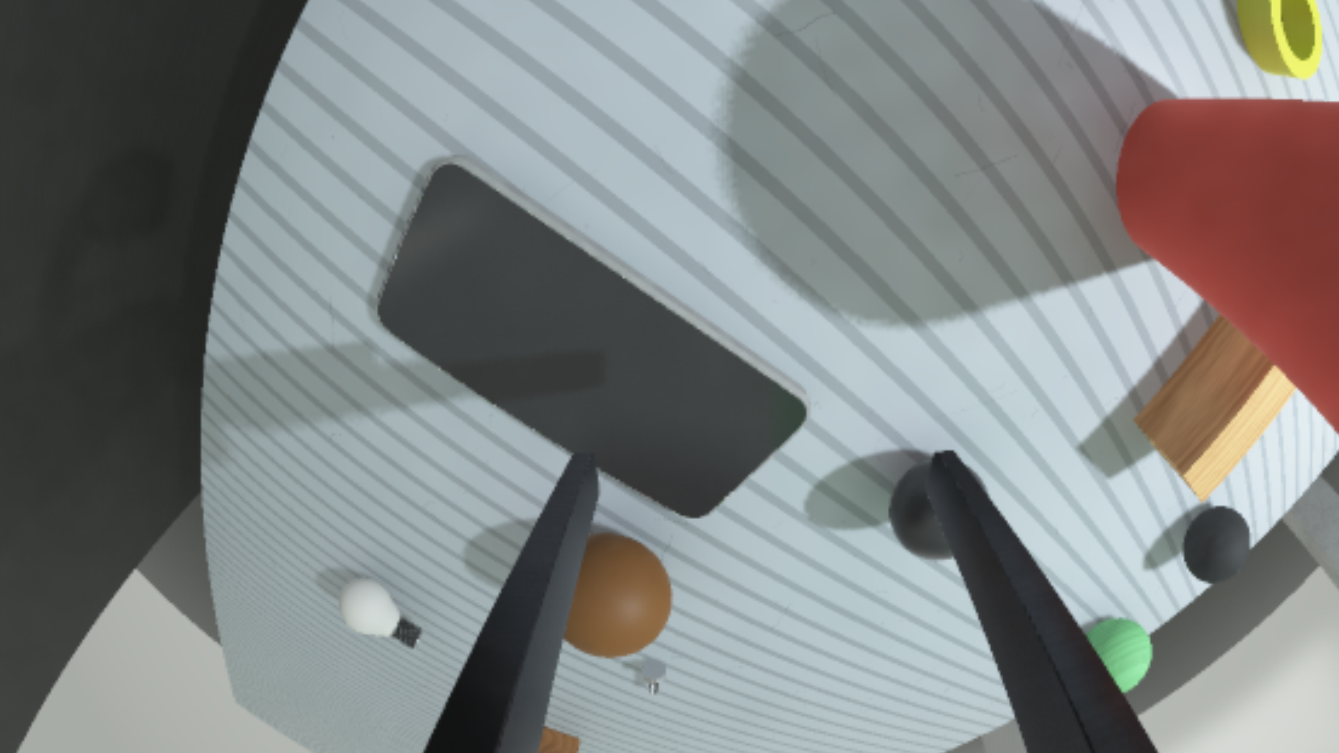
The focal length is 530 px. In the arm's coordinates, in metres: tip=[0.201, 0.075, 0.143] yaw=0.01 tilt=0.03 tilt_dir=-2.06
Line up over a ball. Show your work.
Ball: at (918, 516)
Spot straight below the gripper: (752, 316)
Offset right in the image: about 0.059 m
Offset up in the image: about -0.062 m
Image right, in the arm's axes = (cos(yaw), sin(yaw)) = (cos(0.01), sin(0.01)) = (1.000, 0.010)
Image up, in the arm's axes = (-sin(yaw), cos(yaw)) = (-0.010, 1.000)
Move = offset right * image right + offset up * image up = 0.059 * (1.000, 0.010) + (-0.062) * (-0.010, 1.000) = (0.060, -0.061) m
Goal = tip + move = (0.201, 0.075) + (0.060, -0.061) = (0.261, 0.014) m
Distance to move = sqrt(0.060^2 + (-0.061)^2) = 0.086 m
Already lined up (within 0.02 m)? 0.086 >= 0.02, so no
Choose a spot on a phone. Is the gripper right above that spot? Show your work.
Phone: at (582, 345)
Spot straight below the gripper: (752, 316)
Offset right in the image: about -0.055 m
Offset up in the image: about -0.006 m
Image right, in the arm's axes = (cos(yaw), sin(yaw)) = (cos(0.01), sin(0.01)) = (1.000, 0.010)
Image up, in the arm's axes = (-sin(yaw), cos(yaw)) = (-0.010, 1.000)
Move = offset right * image right + offset up * image up = -0.055 * (1.000, 0.010) + (-0.006) * (-0.010, 1.000) = (-0.055, -0.007) m
Goal = tip + move = (0.201, 0.075) + (-0.055, -0.007) = (0.146, 0.068) m
Distance to move = sqrt((-0.055)^2 + (-0.007)^2) = 0.055 m
Lined up (within 0.02 m)? 0.055 >= 0.02, so no
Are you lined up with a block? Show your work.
Block: at (1214, 407)
Spot straight below the gripper: (752, 316)
Offset right in the image: about 0.197 m
Offset up in the image: about -0.022 m
Image right, in the arm's axes = (cos(yaw), sin(yaw)) = (cos(0.01), sin(0.01)) = (1.000, 0.010)
Image up, in the arm's axes = (-sin(yaw), cos(yaw)) = (-0.010, 1.000)
Move = offset right * image right + offset up * image up = 0.197 * (1.000, 0.010) + (-0.022) * (-0.010, 1.000) = (0.197, -0.020) m
Goal = tip + move = (0.201, 0.075) + (0.197, -0.020) = (0.398, 0.055) m
Distance to move = sqrt(0.197^2 + (-0.020)^2) = 0.198 m
Lined up (within 0.02 m)? 0.198 >= 0.02, so no
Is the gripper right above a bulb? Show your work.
Bulb: at (376, 613)
Spot straight below the gripper: (752, 316)
Offset right in the image: about -0.206 m
Offset up in the image: about -0.172 m
Image right, in the arm's axes = (cos(yaw), sin(yaw)) = (cos(0.01), sin(0.01)) = (1.000, 0.010)
Image up, in the arm's axes = (-sin(yaw), cos(yaw)) = (-0.010, 1.000)
Move = offset right * image right + offset up * image up = -0.206 * (1.000, 0.010) + (-0.172) * (-0.010, 1.000) = (-0.204, -0.174) m
Goal = tip + move = (0.201, 0.075) + (-0.204, -0.174) = (-0.003, -0.099) m
Distance to move = sqrt((-0.204)^2 + (-0.174)^2) = 0.268 m
Lined up (within 0.02 m)? 0.268 >= 0.02, so no
